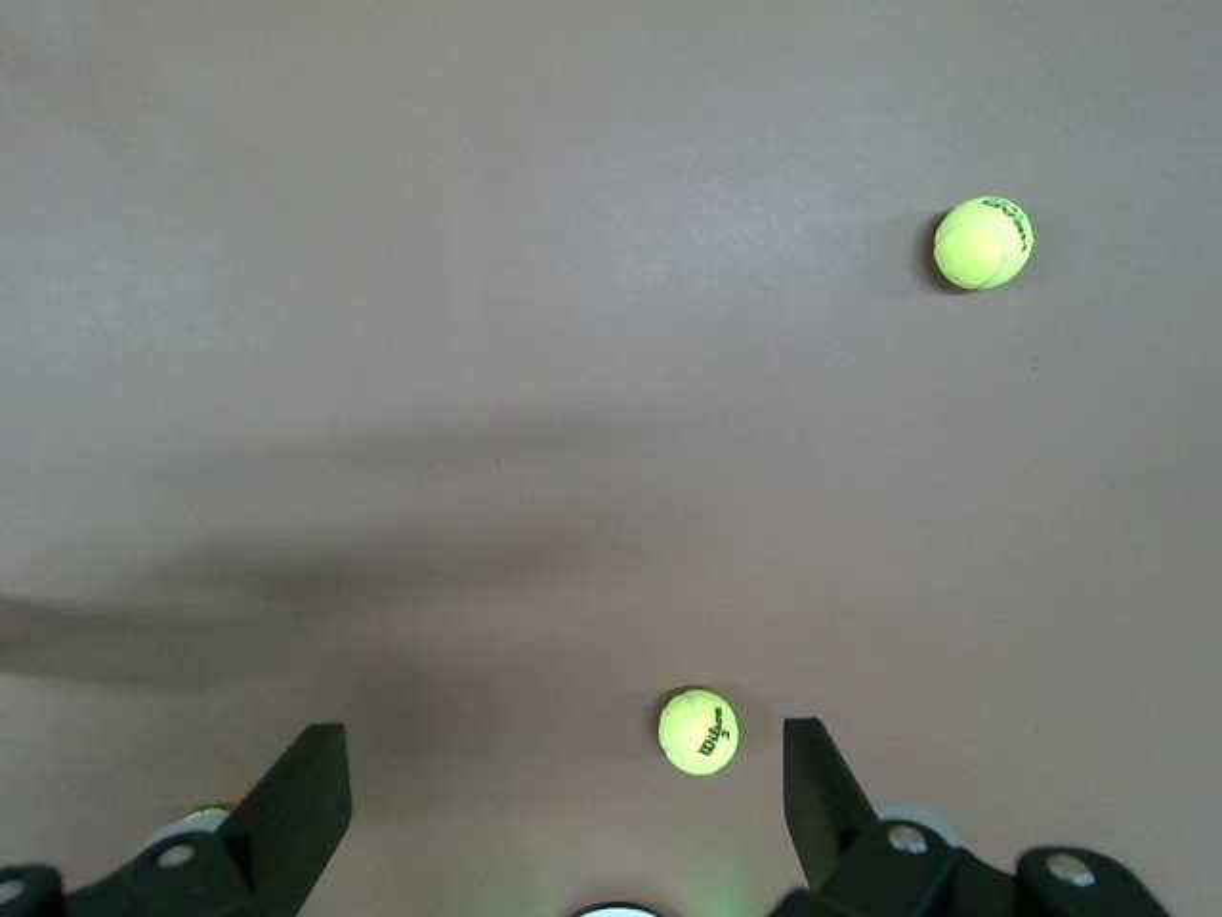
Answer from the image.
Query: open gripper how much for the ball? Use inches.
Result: 2.7 inches
